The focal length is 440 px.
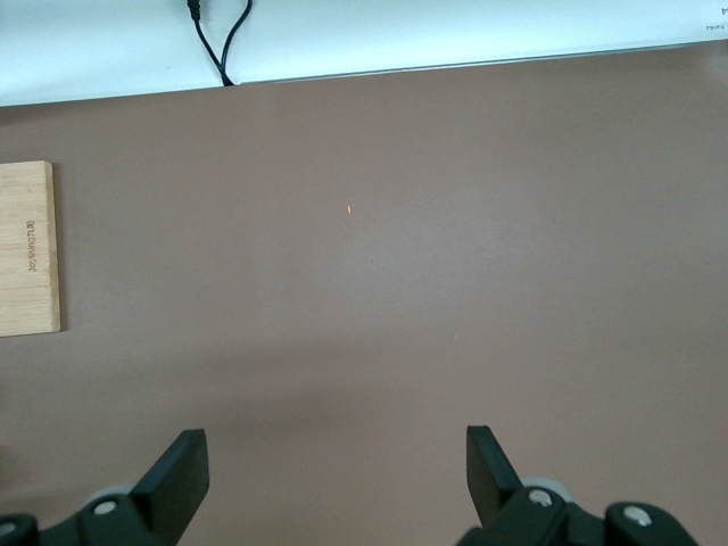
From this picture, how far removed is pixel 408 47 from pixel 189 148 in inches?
13.50

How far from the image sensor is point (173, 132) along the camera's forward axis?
2.031 ft

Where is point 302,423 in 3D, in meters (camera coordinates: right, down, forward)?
(-0.089, 0.203, 0.600)

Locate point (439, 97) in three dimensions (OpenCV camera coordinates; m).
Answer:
(0.103, -0.252, 0.622)

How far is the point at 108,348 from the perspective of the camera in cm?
60.4

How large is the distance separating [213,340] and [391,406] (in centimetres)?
26.1

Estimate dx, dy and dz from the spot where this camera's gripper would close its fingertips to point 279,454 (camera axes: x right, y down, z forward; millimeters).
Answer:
(-109, 185, 434)

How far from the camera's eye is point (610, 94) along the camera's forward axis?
622mm

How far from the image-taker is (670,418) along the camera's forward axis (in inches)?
23.63

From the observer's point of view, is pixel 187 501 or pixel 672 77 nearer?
pixel 187 501

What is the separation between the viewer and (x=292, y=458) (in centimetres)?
59.7

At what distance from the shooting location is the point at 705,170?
2.023ft

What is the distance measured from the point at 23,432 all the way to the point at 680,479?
90.2cm

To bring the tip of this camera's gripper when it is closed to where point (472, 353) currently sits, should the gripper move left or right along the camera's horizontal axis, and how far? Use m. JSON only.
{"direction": "right", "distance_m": 0.156}

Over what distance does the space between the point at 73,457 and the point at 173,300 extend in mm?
253

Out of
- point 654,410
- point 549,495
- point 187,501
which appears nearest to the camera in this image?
point 549,495

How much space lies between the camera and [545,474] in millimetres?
596

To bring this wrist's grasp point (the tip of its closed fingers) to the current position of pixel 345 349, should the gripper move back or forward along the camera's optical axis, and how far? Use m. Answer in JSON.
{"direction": "forward", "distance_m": 0.441}

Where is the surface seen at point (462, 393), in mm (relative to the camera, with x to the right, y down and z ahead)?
(131, 162, 602)

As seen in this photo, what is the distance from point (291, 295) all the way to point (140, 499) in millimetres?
499

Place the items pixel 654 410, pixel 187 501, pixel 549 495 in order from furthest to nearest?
pixel 654 410, pixel 187 501, pixel 549 495

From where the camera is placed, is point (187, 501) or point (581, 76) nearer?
point (187, 501)

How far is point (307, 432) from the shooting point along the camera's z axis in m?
0.599

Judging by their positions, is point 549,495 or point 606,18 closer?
point 549,495

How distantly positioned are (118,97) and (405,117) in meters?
0.409

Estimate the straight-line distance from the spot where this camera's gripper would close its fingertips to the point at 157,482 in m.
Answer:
0.066

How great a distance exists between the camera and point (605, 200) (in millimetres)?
615
